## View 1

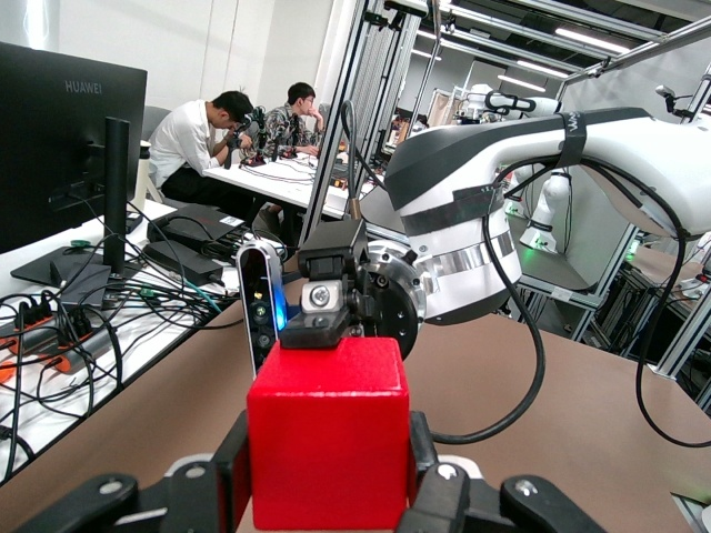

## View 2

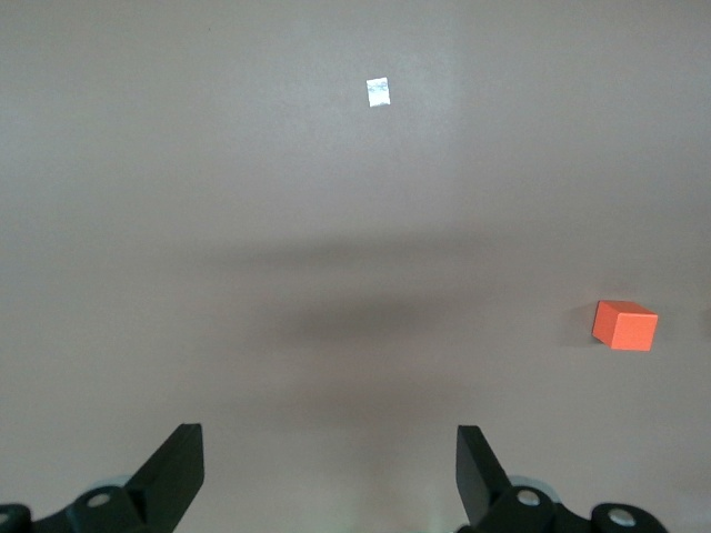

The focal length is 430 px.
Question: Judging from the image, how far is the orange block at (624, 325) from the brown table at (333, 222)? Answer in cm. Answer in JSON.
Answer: {"answer_cm": 38.0}

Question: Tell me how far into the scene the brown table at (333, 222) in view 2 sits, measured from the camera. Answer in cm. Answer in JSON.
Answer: {"answer_cm": 54.0}

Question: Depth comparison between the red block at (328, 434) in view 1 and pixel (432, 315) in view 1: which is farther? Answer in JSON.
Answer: {"answer": "pixel (432, 315) in view 1"}

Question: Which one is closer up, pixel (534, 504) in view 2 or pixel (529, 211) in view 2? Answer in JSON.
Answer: {"answer": "pixel (534, 504) in view 2"}

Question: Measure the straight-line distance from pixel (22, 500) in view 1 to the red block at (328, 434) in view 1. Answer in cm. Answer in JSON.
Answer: {"answer_cm": 53.1}

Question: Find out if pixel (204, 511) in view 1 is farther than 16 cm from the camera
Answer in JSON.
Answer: {"answer": false}

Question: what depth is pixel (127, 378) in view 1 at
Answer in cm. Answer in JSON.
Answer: {"answer_cm": 67.7}

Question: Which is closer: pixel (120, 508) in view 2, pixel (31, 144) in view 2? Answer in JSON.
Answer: {"answer": "pixel (120, 508) in view 2"}

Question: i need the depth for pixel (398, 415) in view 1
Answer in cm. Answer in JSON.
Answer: {"answer_cm": 12.6}

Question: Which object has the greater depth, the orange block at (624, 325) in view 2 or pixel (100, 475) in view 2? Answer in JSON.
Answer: {"answer": "pixel (100, 475) in view 2"}

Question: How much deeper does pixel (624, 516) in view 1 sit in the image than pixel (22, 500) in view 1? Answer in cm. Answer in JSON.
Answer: {"answer_cm": 23.4}

